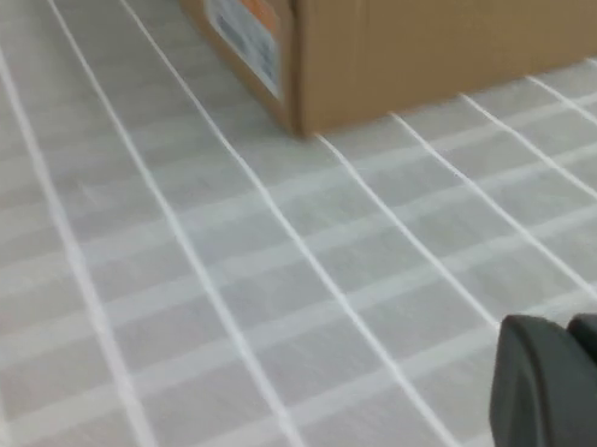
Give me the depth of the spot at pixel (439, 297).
~0.31 meters.

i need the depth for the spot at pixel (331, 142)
~0.40 meters.

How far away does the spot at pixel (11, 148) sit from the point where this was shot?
~0.40 meters.

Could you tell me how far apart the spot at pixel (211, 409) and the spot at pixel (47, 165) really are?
~0.18 meters.

